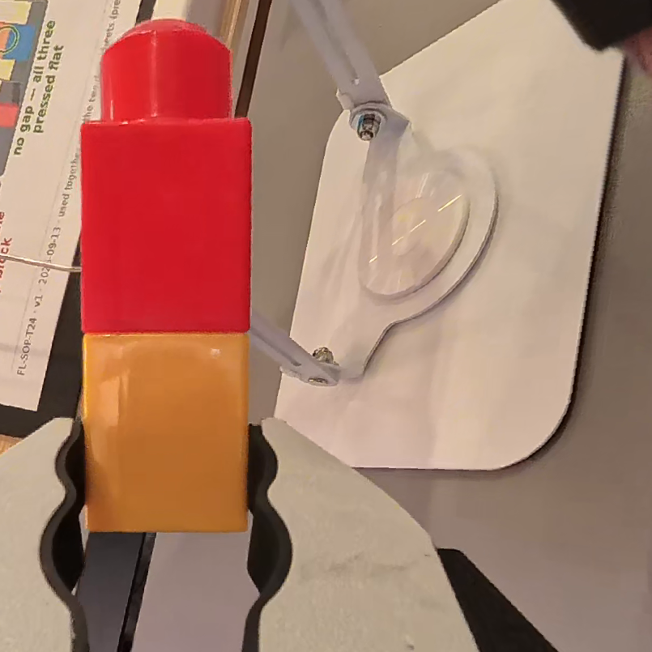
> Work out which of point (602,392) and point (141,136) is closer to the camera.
point (141,136)
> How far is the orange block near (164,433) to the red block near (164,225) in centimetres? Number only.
3.8
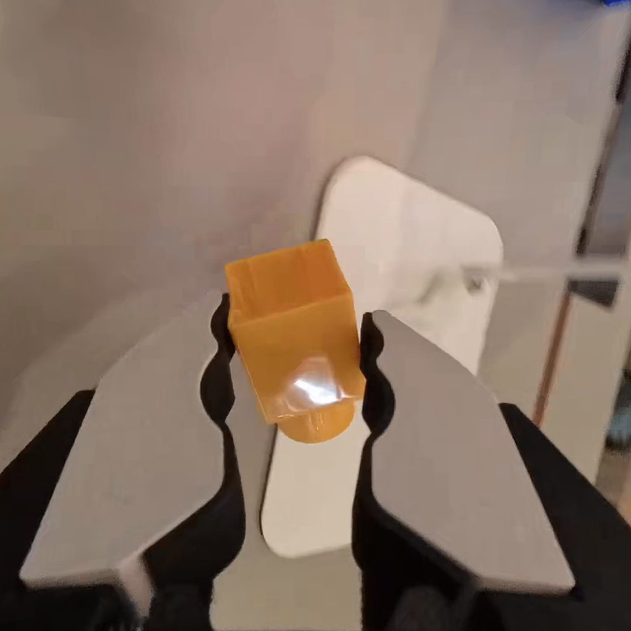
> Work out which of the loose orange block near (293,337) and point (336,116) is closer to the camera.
loose orange block near (293,337)
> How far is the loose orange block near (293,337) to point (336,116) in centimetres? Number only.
17.0
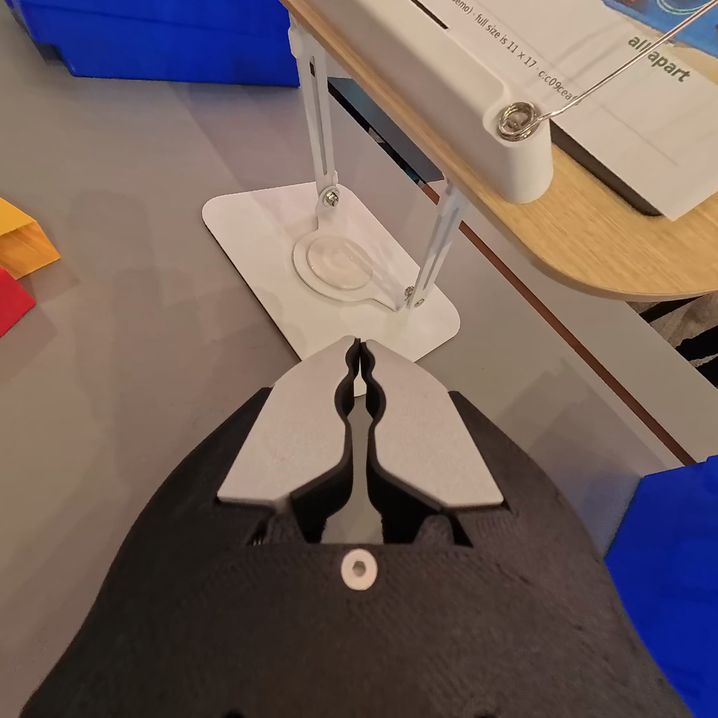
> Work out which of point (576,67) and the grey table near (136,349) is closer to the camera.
point (576,67)
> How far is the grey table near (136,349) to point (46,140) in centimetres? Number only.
21.9
